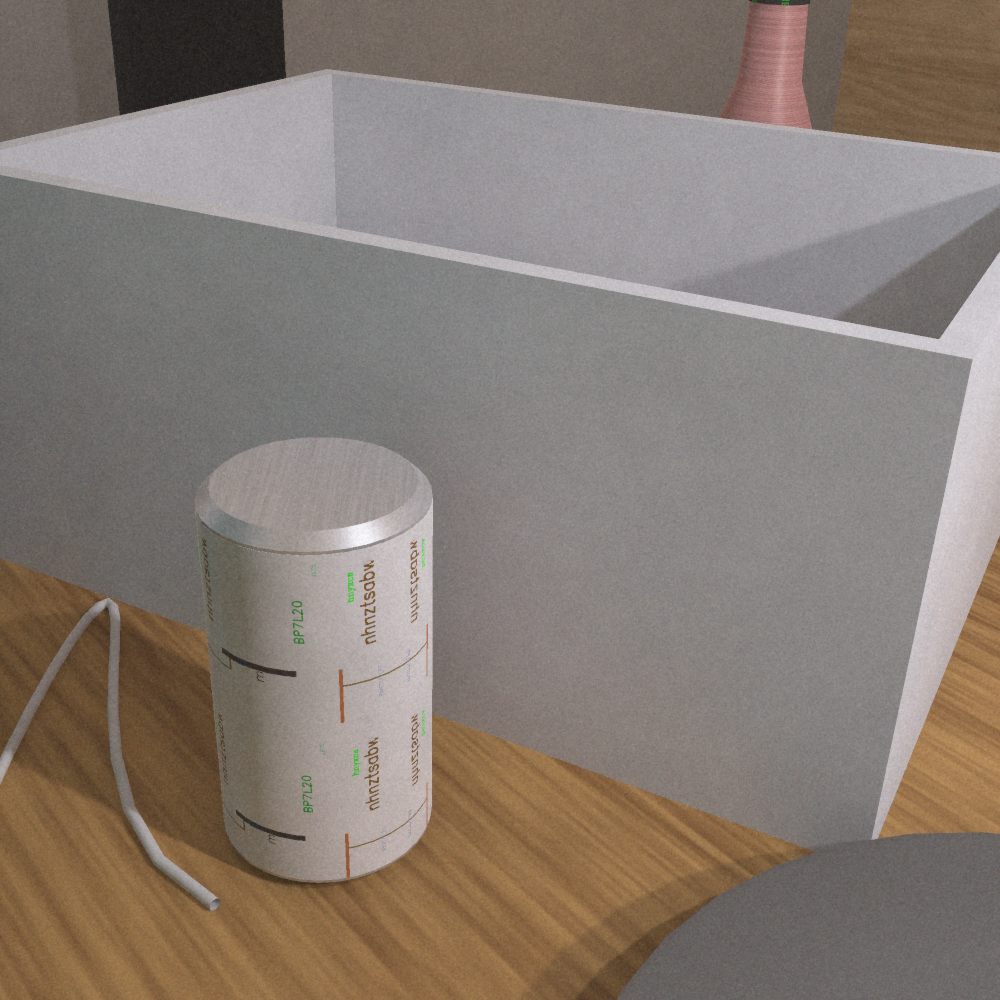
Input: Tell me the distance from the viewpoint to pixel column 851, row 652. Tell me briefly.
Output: Around 37.1 cm.
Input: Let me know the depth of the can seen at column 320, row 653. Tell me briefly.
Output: Depth: 34.5 cm.
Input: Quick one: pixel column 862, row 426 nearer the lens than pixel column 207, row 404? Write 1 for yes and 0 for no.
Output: 1
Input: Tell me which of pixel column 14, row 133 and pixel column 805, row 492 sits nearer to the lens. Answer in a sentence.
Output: That would be pixel column 805, row 492.
